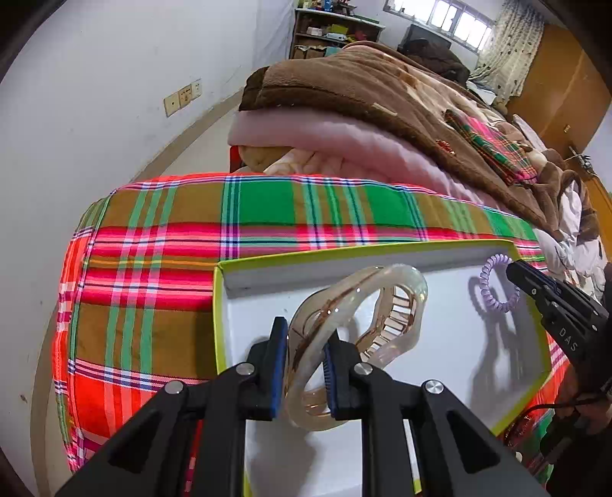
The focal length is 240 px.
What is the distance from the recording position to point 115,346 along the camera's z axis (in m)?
0.11

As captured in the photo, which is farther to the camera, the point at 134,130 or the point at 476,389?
the point at 134,130

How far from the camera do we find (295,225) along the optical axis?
17.5cm

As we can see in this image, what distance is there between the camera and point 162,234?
0.15 m

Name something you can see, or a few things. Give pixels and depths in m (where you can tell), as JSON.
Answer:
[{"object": "tie", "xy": [493, 283]}, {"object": "plaid cloth", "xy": [160, 275], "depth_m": 0.139}]

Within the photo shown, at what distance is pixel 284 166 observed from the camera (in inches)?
13.07

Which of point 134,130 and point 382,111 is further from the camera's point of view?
point 134,130

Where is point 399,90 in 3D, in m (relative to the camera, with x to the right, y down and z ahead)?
(0.210, -0.374, 0.378)

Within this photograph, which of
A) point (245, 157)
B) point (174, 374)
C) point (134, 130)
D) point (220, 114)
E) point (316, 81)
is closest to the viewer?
point (174, 374)

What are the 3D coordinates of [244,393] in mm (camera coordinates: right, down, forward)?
(-19, 43, 67)

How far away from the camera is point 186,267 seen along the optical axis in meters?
0.15

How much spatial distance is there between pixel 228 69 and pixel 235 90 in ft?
0.57

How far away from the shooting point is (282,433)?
0.11m

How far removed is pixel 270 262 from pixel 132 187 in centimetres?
16.1

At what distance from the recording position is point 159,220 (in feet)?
0.52

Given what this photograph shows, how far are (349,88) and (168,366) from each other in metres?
0.41

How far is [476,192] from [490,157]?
220 millimetres

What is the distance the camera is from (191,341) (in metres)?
0.12
